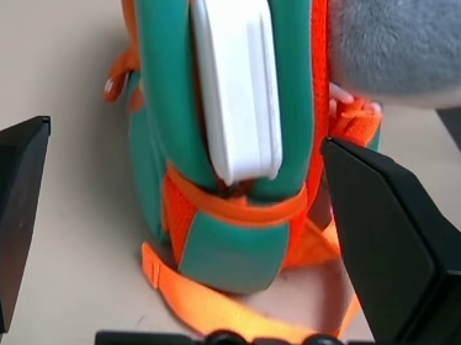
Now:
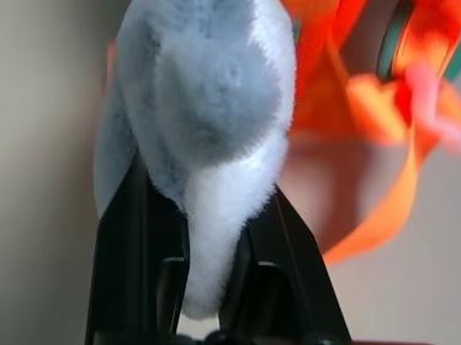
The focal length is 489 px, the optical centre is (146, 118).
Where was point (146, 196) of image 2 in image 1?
on the gripper
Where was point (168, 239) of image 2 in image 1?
on the gripper
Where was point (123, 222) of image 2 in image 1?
on the gripper
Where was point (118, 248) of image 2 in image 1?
on the gripper
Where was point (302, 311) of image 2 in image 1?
on the gripper
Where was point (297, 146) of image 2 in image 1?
[286, 277]
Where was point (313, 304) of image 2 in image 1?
on the gripper
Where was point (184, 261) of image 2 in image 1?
on the gripper
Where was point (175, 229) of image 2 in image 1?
on the gripper
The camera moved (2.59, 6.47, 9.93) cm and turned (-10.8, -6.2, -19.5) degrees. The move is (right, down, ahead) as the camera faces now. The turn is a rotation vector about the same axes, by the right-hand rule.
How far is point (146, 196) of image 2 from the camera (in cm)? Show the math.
In image 1: it moves with the camera, so can't triangulate
Estimated depth ~ 10.1 cm
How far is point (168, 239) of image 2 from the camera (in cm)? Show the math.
In image 1: it moves with the camera, so can't triangulate
Estimated depth ~ 9.1 cm
